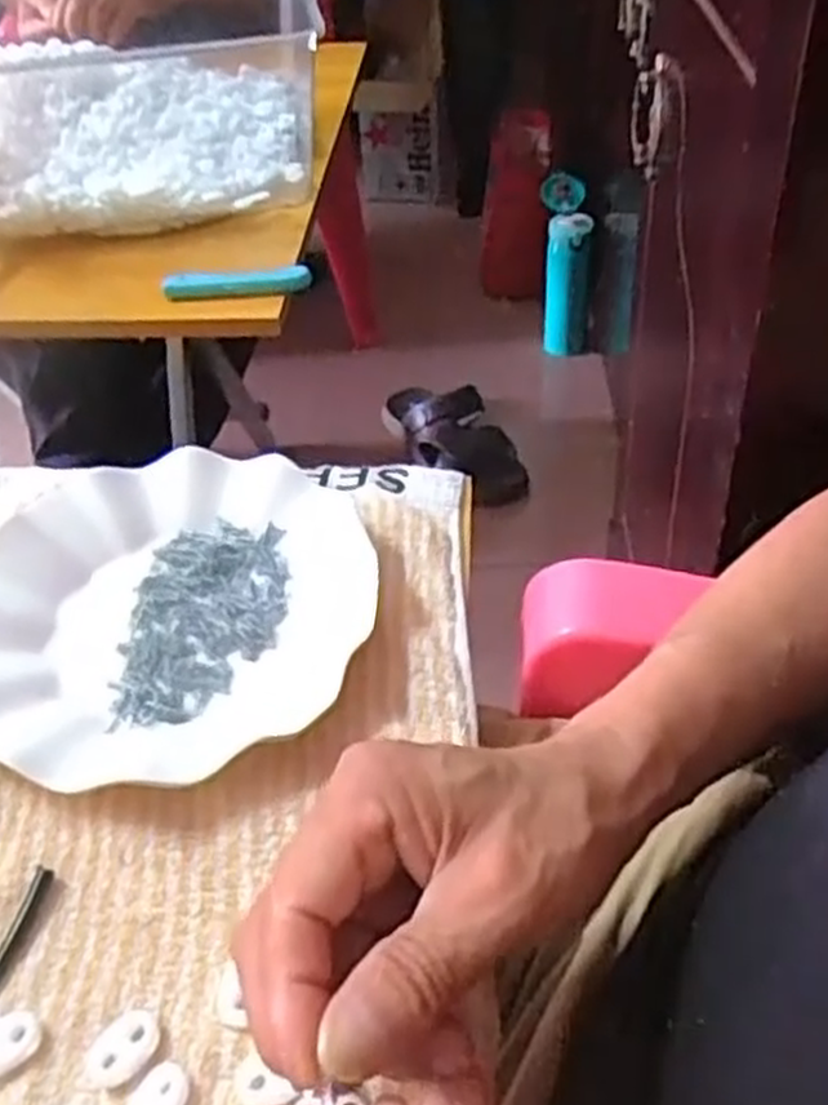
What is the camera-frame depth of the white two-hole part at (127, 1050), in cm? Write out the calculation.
Edges: (157, 1016), (89, 1084)
Physical span across the line of sight ≈ 3.0 cm
Apparent span = √((157 − 89)² + (1084 − 1016)²) = 96 px
Focal length ≈ 980 px
Distance = focal length × physical span / apparent span = 980 × 3.0 / 96 = 30.6 cm
